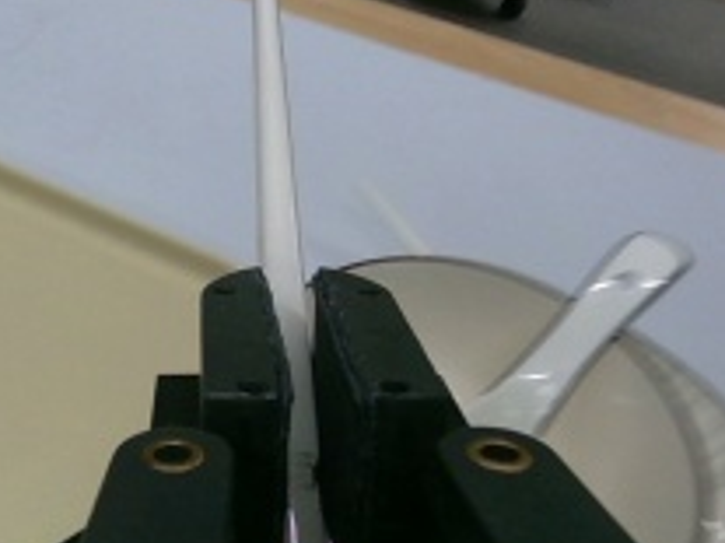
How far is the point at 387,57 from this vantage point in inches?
17.83

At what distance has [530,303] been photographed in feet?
0.76

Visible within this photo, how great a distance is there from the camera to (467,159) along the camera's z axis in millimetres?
395

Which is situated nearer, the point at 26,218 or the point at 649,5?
the point at 26,218

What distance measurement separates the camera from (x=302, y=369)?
9.8cm

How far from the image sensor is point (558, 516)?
6.5cm

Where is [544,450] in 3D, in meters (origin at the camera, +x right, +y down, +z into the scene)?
(0.017, 0.017, 0.075)

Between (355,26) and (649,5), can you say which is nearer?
(355,26)

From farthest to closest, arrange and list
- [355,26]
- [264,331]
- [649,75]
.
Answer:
[649,75]
[355,26]
[264,331]

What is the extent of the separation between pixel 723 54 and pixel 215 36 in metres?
1.77

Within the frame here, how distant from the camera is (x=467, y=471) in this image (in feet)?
0.23

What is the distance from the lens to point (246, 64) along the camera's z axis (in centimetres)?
42.5

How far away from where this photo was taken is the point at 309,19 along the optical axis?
1.665 feet

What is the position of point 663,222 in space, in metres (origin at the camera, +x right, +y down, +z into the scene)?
(0.138, -0.023, 0.388)

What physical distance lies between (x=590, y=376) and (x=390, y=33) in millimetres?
350

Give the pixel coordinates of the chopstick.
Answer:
[274, 131]

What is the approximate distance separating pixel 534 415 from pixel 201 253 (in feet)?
0.48
